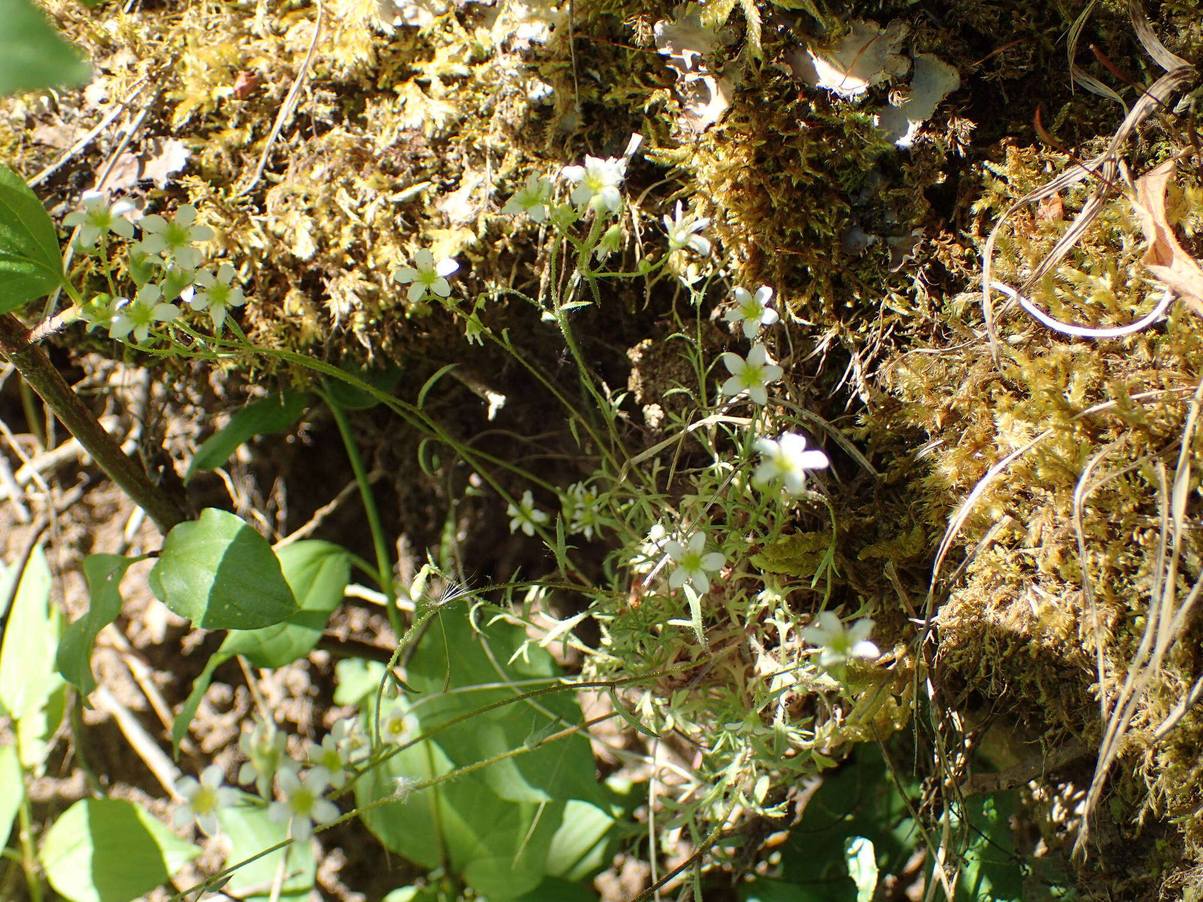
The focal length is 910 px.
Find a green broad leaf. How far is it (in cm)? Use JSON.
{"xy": [286, 636], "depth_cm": 17.6}
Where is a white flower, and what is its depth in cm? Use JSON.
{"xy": [302, 803], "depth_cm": 13.2}
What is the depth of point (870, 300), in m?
0.148
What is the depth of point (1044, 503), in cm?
13.3
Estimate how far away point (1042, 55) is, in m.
0.140
